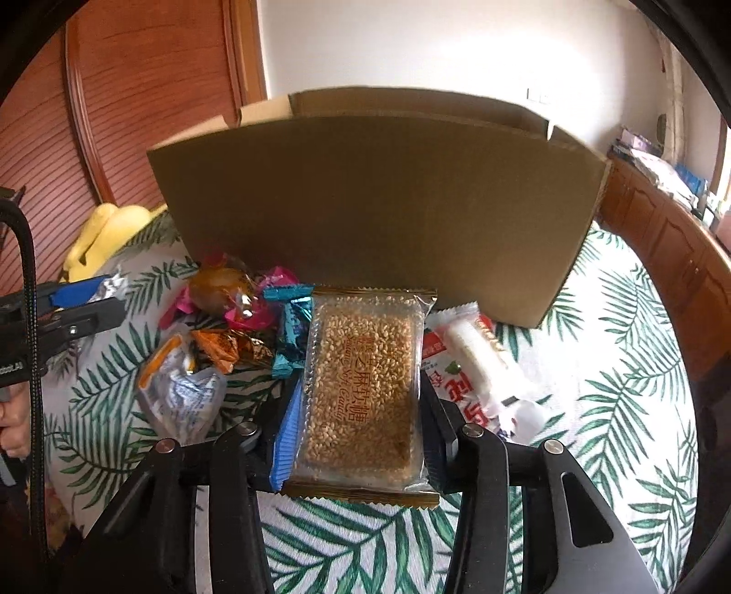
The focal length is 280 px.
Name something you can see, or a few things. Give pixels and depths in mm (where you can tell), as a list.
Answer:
- white bar (478,357): 123 mm
- clear sesame candy pack (363,389)
- orange-wrapped sweet (219,290): 164 mm
- red packet (462,393): 123 mm
- wooden wardrobe (137,105)
- silver-orange pouch (181,389): 130 mm

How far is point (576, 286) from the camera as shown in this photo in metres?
0.191

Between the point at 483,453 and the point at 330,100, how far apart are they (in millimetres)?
379

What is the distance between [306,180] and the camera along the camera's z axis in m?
0.138

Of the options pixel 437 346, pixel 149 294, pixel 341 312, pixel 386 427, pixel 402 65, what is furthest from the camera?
pixel 402 65

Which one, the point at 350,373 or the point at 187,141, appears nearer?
the point at 350,373

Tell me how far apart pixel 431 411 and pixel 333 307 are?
0.208 feet

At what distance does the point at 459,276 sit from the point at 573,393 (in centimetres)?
10.6

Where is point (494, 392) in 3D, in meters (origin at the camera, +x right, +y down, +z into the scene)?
(0.061, 0.040, 0.112)

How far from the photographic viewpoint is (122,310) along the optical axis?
0.128 metres

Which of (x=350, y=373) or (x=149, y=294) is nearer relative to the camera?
(x=350, y=373)

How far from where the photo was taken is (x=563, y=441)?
4.39 inches

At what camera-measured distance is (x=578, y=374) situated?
0.138m

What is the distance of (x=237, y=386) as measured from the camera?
5.91 inches

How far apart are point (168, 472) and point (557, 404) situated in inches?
7.27

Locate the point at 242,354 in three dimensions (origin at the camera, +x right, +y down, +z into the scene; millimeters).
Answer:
(-69, 31, 156)

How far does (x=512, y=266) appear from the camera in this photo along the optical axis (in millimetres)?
136

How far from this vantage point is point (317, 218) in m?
0.156
